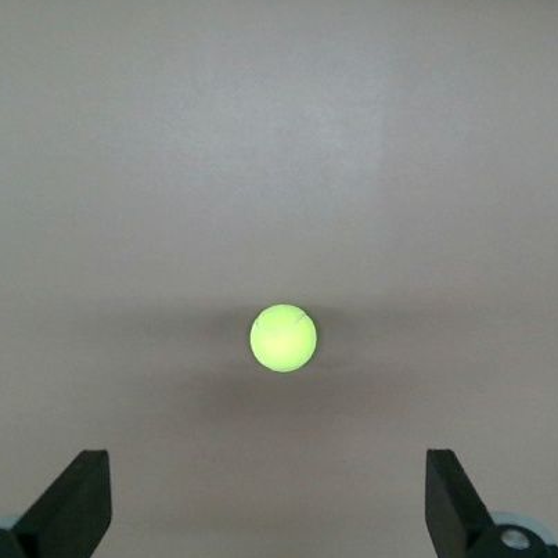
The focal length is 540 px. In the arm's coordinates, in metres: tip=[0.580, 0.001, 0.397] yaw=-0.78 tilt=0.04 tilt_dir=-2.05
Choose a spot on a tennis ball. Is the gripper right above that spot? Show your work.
Tennis ball: at (281, 334)
Going straight down, the gripper lands at: (288, 270)
Error right in the picture ≈ -0.007 m
Error up in the picture ≈ -0.052 m
Picture right, in the arm's axes = (cos(yaw), sin(yaw)) = (cos(-0.78), sin(-0.78)) = (0.711, -0.703)
Picture up, in the arm's axes = (-sin(yaw), cos(yaw)) = (0.703, 0.711)
Move = error right · picture right + error up · picture up = -0.007 · (0.711, -0.703) + (-0.052) · (0.703, 0.711) = (-0.042, -0.032) m
Goal = tip + move = (0.580, 0.001) + (-0.042, -0.032) = (0.538, -0.031) m
Length of the move = √((-0.042)² + (-0.032)²) = 0.053 m
Lined up (within 0.02 m)? 0.053 ≥ 0.02, so no
